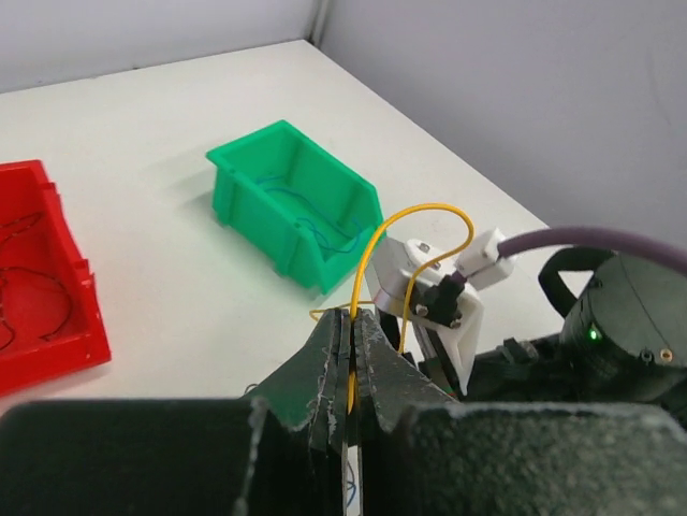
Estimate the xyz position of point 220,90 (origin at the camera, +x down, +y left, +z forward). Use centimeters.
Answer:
(-24.4, 18.0, 68.9)

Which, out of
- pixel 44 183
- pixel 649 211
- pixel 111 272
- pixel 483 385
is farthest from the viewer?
pixel 649 211

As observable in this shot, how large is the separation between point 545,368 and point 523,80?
0.587 metres

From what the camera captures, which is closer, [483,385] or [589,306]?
[589,306]

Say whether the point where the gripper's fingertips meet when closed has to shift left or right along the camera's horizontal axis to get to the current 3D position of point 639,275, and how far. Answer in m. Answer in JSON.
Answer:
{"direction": "right", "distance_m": 0.128}

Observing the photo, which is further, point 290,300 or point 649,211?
point 649,211

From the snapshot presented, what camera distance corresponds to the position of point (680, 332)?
198 millimetres

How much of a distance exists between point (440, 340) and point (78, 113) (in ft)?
1.785

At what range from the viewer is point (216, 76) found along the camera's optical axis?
0.710m

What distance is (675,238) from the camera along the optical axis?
2.160 ft

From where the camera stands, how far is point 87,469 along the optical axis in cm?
3.1

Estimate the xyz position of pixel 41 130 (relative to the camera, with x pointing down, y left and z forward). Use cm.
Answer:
(-14.4, 34.1, 53.3)

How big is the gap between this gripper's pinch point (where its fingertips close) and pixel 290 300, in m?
0.340

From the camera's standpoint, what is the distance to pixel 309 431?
42mm

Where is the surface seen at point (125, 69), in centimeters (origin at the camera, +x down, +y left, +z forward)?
(-26.7, 30.9, 66.7)

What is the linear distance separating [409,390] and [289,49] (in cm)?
85.5

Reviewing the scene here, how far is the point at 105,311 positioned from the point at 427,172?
1.587ft

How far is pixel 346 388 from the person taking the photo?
89 millimetres

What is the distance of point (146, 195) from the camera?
20.39 inches

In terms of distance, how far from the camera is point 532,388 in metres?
0.245

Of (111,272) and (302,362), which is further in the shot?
(111,272)

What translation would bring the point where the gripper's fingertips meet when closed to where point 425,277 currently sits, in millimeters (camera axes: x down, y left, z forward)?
(-11, -35, 65)

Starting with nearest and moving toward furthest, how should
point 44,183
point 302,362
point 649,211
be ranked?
point 302,362
point 44,183
point 649,211

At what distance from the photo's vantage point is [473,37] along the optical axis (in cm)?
72.0

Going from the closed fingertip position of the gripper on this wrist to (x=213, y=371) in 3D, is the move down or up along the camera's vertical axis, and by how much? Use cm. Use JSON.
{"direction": "down", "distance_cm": 7.9}

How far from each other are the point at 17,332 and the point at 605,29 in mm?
749

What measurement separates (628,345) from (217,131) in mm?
556
